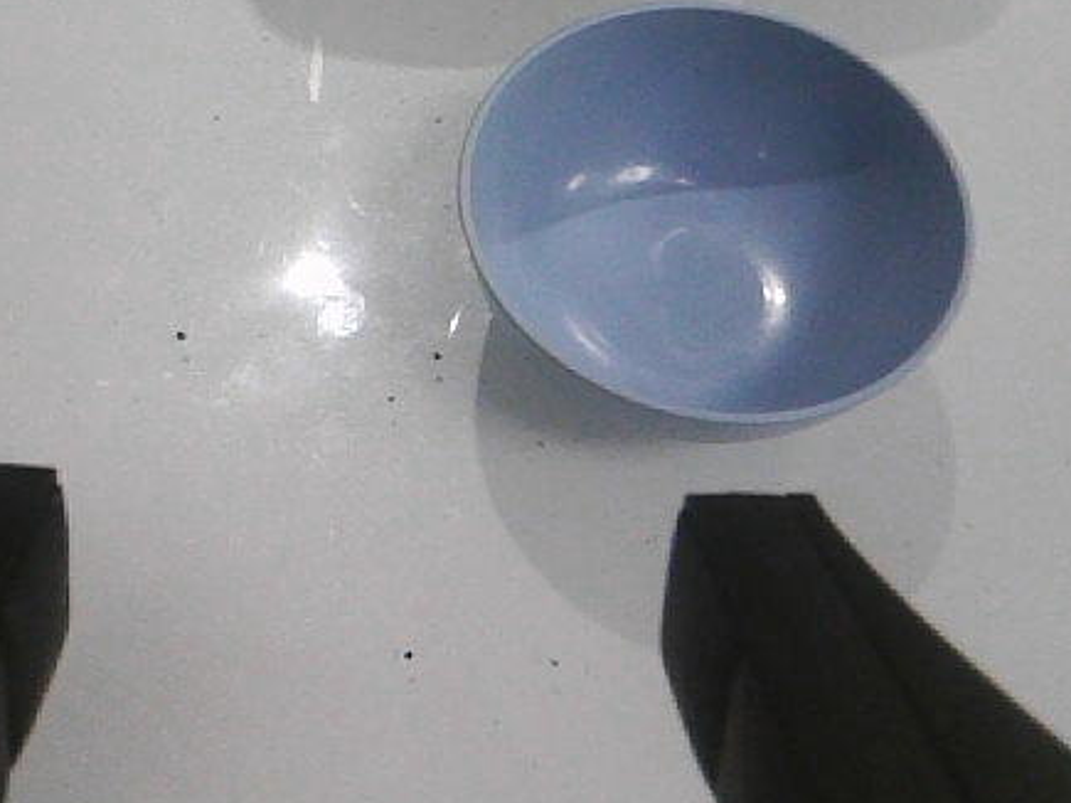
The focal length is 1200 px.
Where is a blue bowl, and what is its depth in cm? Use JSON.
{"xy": [715, 215], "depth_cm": 37.9}
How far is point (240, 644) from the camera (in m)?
0.319
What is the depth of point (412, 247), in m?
0.381
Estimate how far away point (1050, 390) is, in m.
0.354
